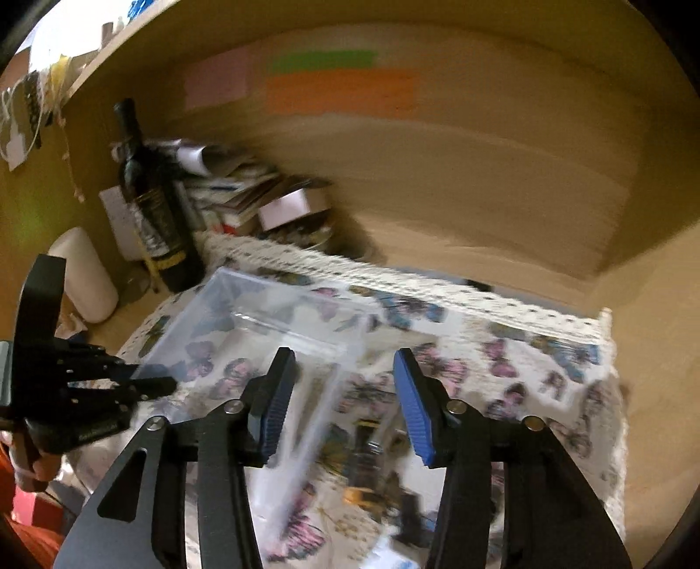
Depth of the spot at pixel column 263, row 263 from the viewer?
It's 0.352 m away.

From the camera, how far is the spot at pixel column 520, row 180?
It's about 0.264 m away.

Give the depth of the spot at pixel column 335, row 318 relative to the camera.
It's 0.274 m away.

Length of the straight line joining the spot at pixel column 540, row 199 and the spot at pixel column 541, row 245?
I get 0.069 m.

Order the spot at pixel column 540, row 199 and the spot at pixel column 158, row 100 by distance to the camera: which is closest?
The spot at pixel column 540, row 199, by the look of it.

